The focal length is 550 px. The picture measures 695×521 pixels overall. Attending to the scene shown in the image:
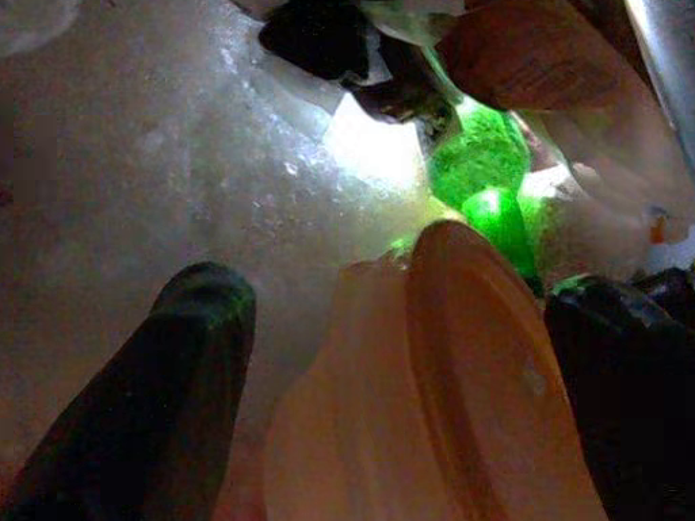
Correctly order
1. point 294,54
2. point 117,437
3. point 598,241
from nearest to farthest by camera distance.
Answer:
1. point 117,437
2. point 294,54
3. point 598,241

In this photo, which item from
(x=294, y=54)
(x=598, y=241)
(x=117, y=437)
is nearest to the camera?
(x=117, y=437)

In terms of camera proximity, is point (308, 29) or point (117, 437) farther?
point (308, 29)

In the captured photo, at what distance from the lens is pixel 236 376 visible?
9.4 cm

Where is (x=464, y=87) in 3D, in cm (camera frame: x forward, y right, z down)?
(26.8, 5.7, -8.4)

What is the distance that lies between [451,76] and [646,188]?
147 mm

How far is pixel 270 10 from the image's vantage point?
23.3 centimetres

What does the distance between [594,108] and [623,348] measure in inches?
8.96

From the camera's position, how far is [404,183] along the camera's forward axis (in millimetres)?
338

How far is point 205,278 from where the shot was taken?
0.314 feet

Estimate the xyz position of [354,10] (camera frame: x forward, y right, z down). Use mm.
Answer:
(235, 3, -106)

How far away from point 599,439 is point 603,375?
1.1 centimetres

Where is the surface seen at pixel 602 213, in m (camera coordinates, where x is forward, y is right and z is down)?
(0.334, 0.156, -0.029)

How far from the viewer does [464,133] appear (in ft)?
1.075

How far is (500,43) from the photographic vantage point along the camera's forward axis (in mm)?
246

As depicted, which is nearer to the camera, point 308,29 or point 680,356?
point 680,356

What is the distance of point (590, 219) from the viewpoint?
0.331 m

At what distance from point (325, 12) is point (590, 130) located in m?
0.150

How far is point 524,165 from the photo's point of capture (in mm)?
338

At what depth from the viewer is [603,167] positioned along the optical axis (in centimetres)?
31.4

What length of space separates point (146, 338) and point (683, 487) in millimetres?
69

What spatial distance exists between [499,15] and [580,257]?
0.515 feet
